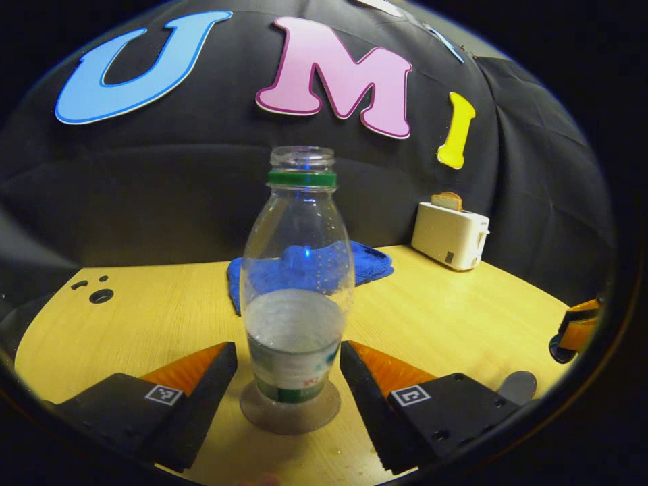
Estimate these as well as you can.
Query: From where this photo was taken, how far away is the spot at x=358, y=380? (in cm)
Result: 10.4
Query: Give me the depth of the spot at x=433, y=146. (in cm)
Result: 49.6
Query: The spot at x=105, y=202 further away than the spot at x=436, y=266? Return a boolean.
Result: false
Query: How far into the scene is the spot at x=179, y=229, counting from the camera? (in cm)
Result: 35.8
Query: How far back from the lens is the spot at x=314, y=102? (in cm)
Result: 32.8
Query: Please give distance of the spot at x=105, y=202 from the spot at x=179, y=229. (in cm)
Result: 18.7
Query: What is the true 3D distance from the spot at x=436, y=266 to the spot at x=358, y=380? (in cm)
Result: 53.0
